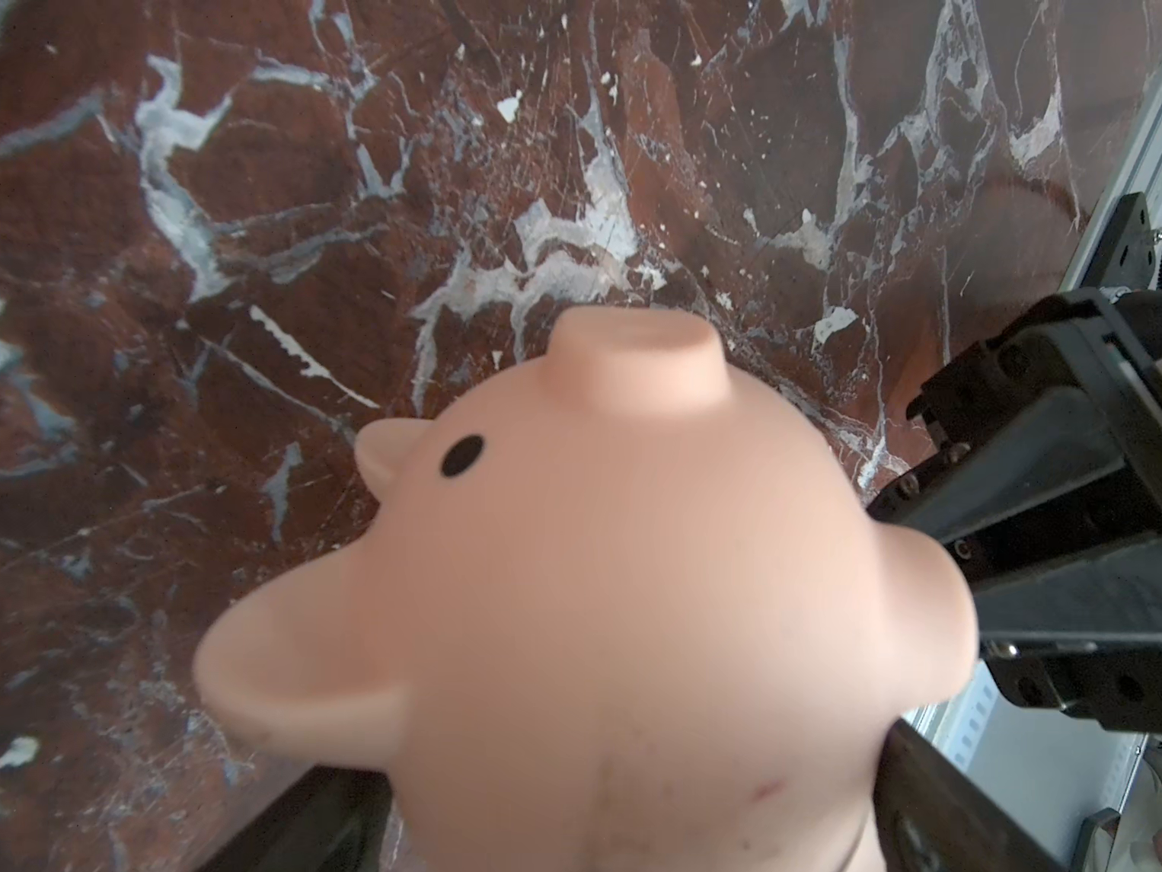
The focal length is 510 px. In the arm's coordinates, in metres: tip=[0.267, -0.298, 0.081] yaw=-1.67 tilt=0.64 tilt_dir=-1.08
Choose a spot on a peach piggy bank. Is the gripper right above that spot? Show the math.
Peach piggy bank: at (620, 639)
Spot straight below the gripper: (629, 744)
Gap right in the image ≈ -0.015 m
Gap up in the image ≈ 0.034 m
Image right, in the arm's axes = (cos(yaw), sin(yaw)) = (cos(-1.67), sin(-1.67)) = (-0.099, -0.995)
Image up, in the arm's axes = (-sin(yaw), cos(yaw)) = (0.995, -0.099)
Move = gap right × image right + gap up × image up = -0.015 × (-0.099, -0.995) + 0.034 × (0.995, -0.099) = (0.035, 0.012) m
New position = tip + move = (0.267, -0.298) + (0.035, 0.012) = (0.302, -0.286) m
Length of the move = √(0.035² + 0.012²) = 0.037 m
Lined up (within 0.02 m)? 0.037 ≥ 0.02, so no
